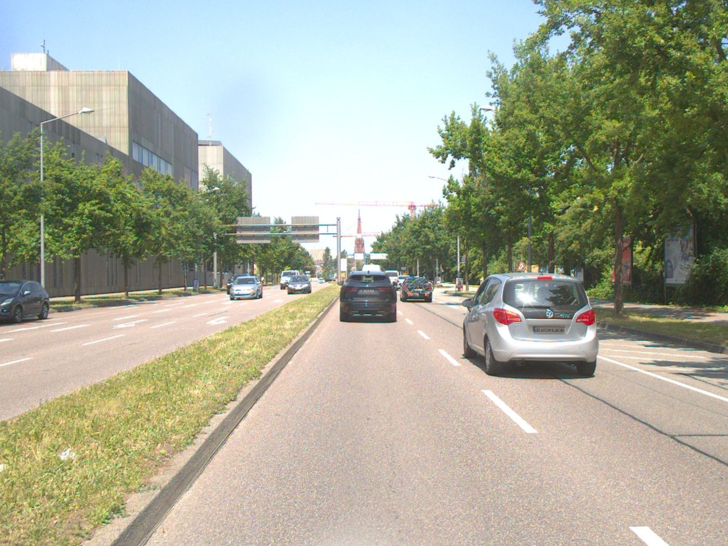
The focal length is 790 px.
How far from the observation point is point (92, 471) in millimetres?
5381

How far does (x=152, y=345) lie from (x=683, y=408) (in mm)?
11817

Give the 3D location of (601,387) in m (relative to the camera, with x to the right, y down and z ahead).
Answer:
(3.35, 1.54, 11.14)

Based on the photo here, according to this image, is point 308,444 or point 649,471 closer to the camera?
point 649,471

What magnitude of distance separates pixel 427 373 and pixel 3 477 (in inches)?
323

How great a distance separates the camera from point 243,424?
8.15 metres

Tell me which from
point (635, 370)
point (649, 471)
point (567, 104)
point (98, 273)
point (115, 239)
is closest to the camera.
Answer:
point (649, 471)

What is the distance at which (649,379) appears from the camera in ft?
38.9

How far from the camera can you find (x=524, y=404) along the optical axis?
31.6 ft

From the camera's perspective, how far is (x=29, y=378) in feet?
39.5

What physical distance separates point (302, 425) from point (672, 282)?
1409 inches

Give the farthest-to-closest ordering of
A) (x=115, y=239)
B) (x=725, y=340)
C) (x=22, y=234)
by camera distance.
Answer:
(x=115, y=239) > (x=22, y=234) > (x=725, y=340)

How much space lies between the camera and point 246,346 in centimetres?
1406

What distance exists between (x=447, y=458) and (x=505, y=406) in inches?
108

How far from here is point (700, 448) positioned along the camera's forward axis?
713cm

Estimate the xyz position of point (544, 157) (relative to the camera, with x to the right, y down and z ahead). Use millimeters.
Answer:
(6648, -4081, 29181)

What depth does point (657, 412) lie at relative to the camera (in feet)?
30.0

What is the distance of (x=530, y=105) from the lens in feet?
90.6

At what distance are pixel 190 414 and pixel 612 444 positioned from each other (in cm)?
392

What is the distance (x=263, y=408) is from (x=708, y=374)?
7.64m

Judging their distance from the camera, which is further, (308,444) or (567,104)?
(567,104)

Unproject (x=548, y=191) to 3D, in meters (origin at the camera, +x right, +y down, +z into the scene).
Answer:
(8.29, -3.50, 35.51)

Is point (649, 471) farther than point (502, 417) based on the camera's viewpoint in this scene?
No
